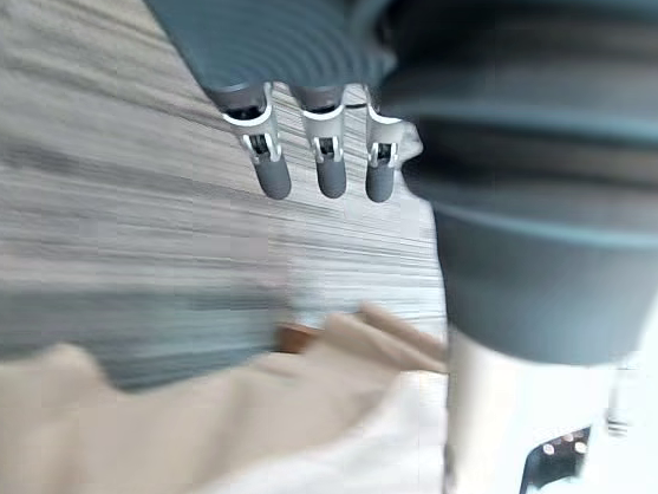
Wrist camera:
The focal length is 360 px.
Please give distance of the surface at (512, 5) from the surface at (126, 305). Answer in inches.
Somewhere around 25.1 inches.

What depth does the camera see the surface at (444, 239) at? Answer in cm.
7.9 centimeters, roughly.

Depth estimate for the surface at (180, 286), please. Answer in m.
The camera is 0.625 meters from the surface at (180, 286).

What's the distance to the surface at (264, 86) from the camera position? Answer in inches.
The camera is 4.1 inches from the surface at (264, 86).

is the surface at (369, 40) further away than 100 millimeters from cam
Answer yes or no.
No

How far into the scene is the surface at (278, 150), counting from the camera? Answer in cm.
About 14.8 centimeters from the camera.

